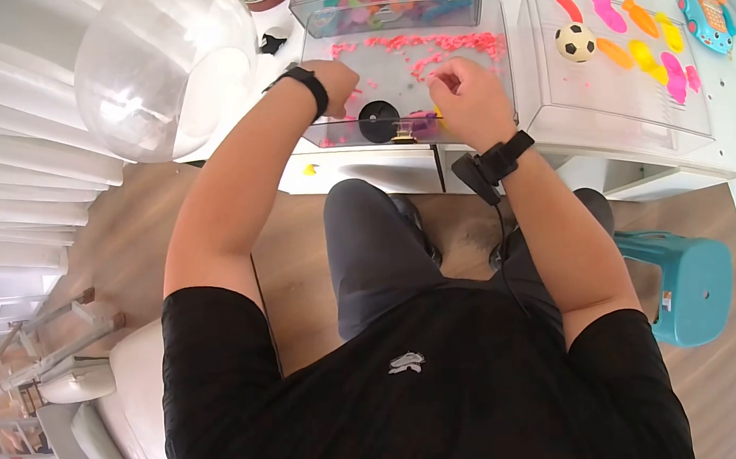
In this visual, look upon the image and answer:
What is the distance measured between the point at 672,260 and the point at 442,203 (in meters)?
0.82

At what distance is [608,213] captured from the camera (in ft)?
1.93

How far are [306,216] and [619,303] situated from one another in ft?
3.82

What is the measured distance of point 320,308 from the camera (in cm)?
134.9

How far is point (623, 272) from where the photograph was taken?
0.29 m

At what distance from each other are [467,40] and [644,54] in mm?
321

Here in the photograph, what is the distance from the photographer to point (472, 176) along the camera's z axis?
38.8 centimetres

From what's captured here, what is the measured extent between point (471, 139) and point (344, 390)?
0.29m

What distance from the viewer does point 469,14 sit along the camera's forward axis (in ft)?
1.66

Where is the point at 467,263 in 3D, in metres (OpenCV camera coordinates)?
(0.342, 0.116, 1.102)

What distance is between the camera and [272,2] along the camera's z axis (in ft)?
1.99

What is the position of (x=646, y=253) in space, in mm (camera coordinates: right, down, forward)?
(777, 68, 680)

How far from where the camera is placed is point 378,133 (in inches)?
20.62

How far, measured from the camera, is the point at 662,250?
2.094ft

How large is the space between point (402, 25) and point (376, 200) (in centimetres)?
36.9

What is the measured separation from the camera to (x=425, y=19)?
531 millimetres

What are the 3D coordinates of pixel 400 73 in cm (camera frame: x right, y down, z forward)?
(5.5, -27.8, 54.1)
